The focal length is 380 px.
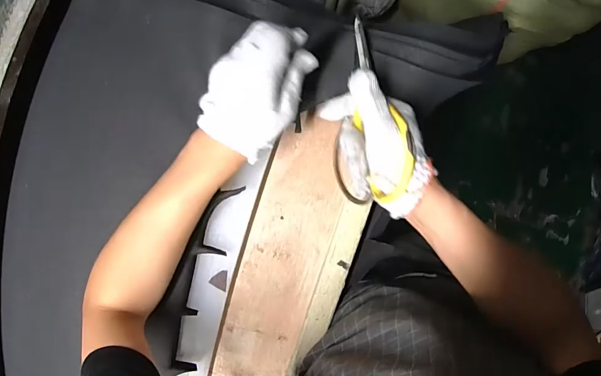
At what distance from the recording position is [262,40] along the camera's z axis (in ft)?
1.000

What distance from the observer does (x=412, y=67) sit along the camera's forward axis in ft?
1.195

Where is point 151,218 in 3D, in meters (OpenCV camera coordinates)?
(-0.140, 0.030, 0.333)

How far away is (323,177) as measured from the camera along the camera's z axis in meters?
0.440

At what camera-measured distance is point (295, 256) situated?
442 millimetres

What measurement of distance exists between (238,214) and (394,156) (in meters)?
0.189

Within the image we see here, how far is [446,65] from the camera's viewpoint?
0.376 metres

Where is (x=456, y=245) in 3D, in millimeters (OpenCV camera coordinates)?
(140, 55, 320)

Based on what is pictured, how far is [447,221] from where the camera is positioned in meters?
0.317

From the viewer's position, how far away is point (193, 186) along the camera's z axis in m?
0.340

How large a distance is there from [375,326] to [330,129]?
0.743 ft

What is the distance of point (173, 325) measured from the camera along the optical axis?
40.5 cm

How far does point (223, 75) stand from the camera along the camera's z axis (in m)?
0.322

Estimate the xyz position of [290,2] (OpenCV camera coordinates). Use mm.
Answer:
(-17, -203, 381)
